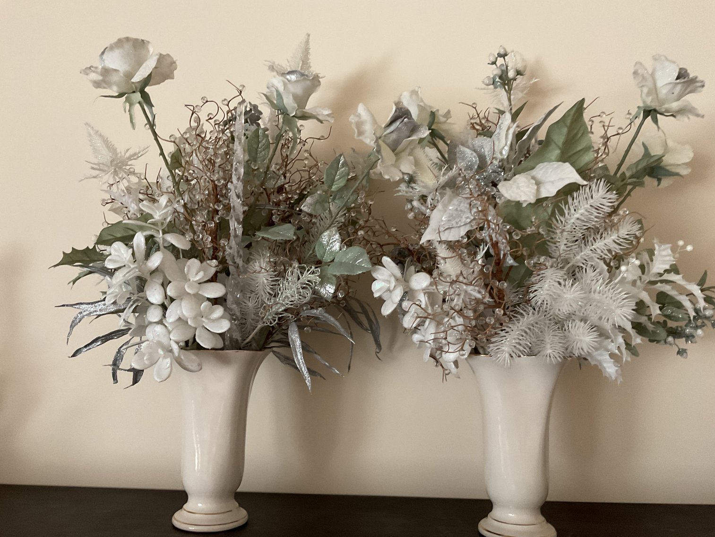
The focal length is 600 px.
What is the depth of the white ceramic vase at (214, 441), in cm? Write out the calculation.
Endpoints: (223, 350), (215, 532)
Physical span: about 21.2 cm
Span in pixels = sqrt((223 - 215)^2 + (532 - 350)^2) = 182 px
Distance = focal length * physical span / span in pixels = 600 * 21.2 / 182 = 69.9 cm
